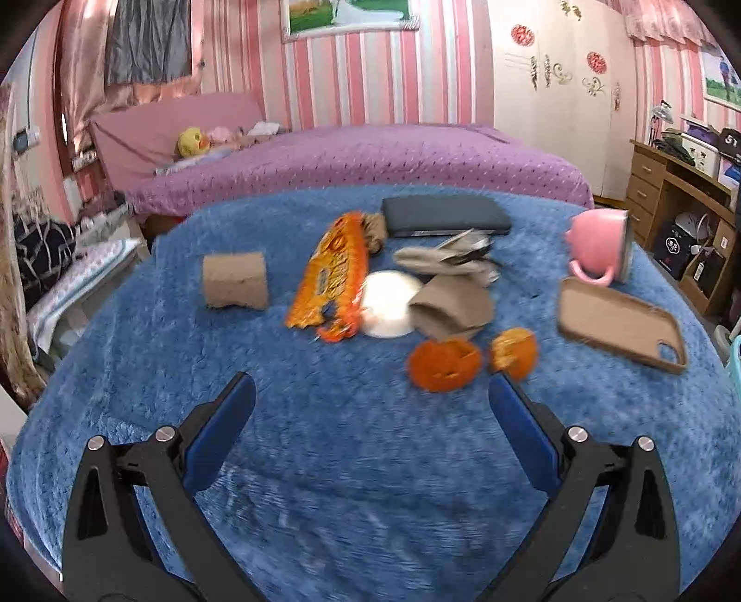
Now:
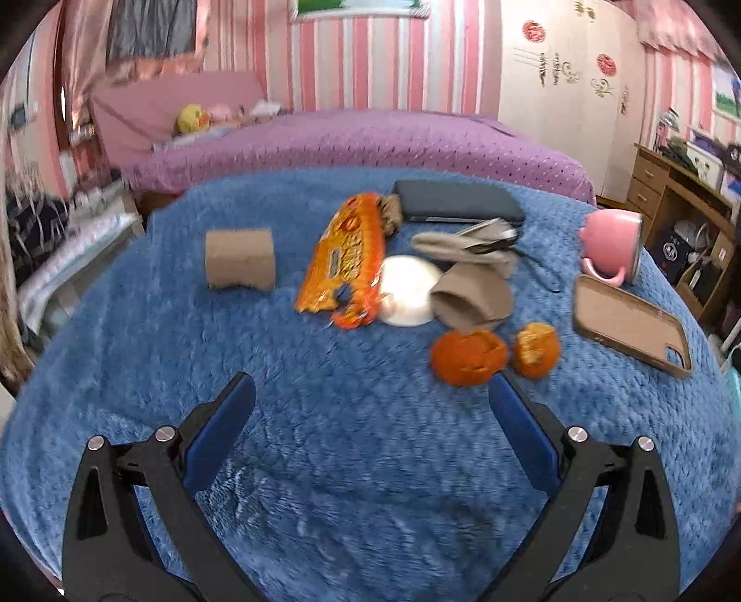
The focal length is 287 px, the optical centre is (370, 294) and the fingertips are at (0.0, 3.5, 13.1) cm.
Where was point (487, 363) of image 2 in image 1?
[459, 369]
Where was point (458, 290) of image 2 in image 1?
[434, 301]
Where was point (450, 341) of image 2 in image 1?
[425, 350]
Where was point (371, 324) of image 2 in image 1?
[354, 337]
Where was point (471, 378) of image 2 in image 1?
[444, 384]
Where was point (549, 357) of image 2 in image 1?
[525, 361]
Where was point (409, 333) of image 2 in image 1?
[390, 344]
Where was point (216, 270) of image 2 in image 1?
[214, 291]
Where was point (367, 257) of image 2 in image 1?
[352, 274]
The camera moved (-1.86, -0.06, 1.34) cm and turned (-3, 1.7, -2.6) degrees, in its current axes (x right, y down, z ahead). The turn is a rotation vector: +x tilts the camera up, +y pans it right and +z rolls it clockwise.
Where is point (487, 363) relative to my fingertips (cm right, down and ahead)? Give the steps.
Match in image 1: (459, 369)
Lens distortion: too large to triangulate
Depth by eye ~ 13.7 cm
Right of the camera ~ 6.0 cm
Down from the camera ~ 3.6 cm
Offset = (right, down, depth) - fingertips = (6.0, 3.6, 13.7) - (0.0, 3.5, 13.1) = (6.0, 0.1, 0.6) cm
Between the fingers? no
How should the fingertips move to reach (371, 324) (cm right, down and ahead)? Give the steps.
Match in image 1: (354, 337)
Lens distortion: small
With the camera's turn undone = (354, 337) rotated by (3, -1.7, 2.6) degrees = (344, 321)
Parallax in x = 344 - 371 = -27 px
Pixels from centre = 344 - 370 = -26 px
Depth = (focal length * move right - pixels from centre * move ahead) / parallax = (287 * (-1.86) - (-26) * 1.34) / (-27) = (-533.82 - (-34.84)) / (-27) = -498.98 / (-27) = 18.5 cm
Right of the camera = (x - centre x) * depth / focal length = (371 - 370) * 18.5 / 287 = 0.1 cm
Down from the camera = (y - centre y) * depth / focal length = (324 - 294) * 18.5 / 287 = 1.9 cm
Offset = (right, down, depth) - fingertips = (0.1, 1.9, 18.5) - (0.0, 3.5, 13.1) = (0.1, -1.6, 5.4) cm
Between the fingers? no
